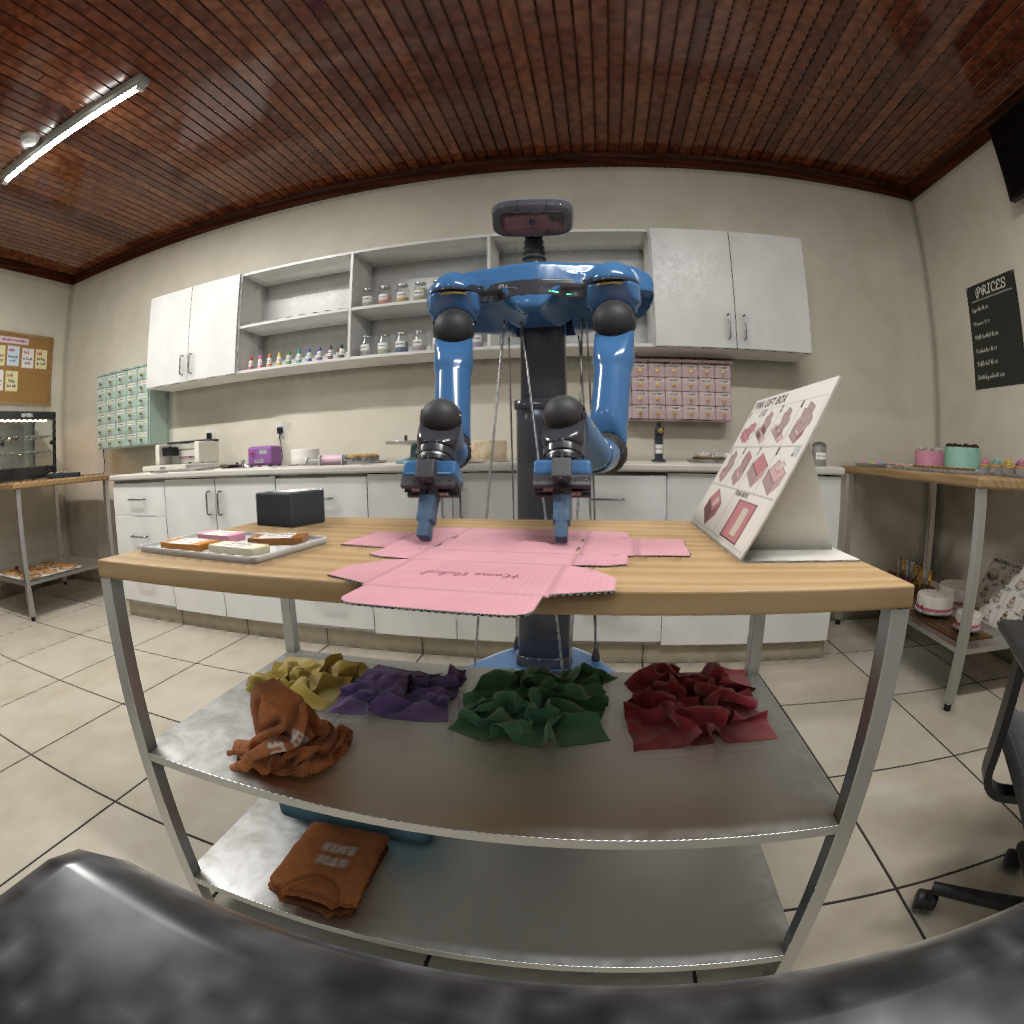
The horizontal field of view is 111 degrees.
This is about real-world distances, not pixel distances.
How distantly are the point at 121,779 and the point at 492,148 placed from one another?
3.301 m

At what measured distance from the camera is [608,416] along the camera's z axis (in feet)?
3.922

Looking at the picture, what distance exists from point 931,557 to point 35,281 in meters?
6.772

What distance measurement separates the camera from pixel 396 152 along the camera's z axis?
2.430 metres

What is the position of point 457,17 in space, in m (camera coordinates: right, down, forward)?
(-0.209, -1.897, 1.385)

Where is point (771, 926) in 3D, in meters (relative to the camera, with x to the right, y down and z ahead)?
(0.473, 0.755, 0.668)

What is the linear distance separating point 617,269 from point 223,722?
1365 mm

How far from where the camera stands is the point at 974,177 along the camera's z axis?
1.567 m

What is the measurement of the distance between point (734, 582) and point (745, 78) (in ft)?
7.900

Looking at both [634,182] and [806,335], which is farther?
[634,182]

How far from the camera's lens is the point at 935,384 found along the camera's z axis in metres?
2.341

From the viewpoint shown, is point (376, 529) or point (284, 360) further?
point (284, 360)

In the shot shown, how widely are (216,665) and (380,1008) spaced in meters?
2.568

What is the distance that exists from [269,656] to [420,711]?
64.65 inches

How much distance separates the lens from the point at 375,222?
273.9 centimetres

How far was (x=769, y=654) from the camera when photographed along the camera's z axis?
2.146 m

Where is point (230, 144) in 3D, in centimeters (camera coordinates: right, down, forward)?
(-150.1, -196.0, 205.1)

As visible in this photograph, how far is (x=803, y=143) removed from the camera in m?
2.058

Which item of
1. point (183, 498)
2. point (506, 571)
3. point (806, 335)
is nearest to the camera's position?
point (506, 571)

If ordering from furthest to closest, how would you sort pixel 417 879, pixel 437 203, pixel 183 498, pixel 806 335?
pixel 437 203 → pixel 183 498 → pixel 806 335 → pixel 417 879

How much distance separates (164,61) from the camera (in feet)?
4.158

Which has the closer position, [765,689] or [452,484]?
[452,484]

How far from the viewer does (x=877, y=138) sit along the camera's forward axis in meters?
1.803
